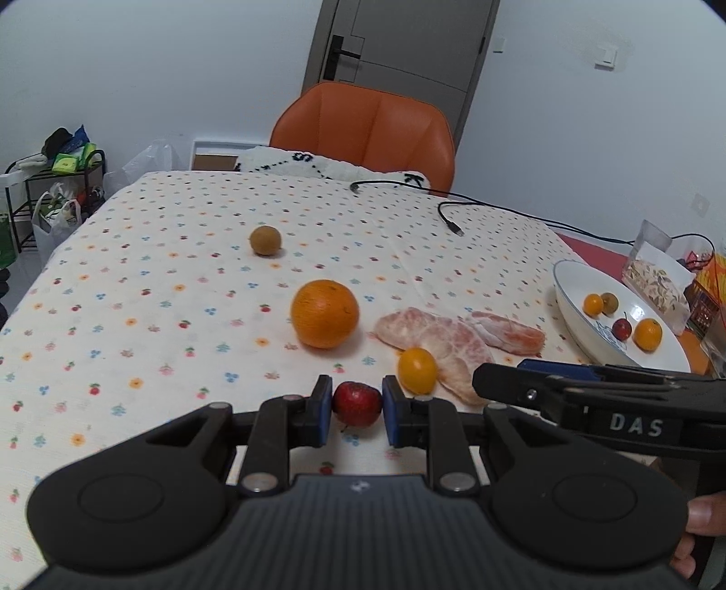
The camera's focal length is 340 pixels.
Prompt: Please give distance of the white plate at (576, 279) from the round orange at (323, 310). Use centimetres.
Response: 32

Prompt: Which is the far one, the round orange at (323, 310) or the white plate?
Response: white plate

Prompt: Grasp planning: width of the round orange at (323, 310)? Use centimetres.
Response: 4

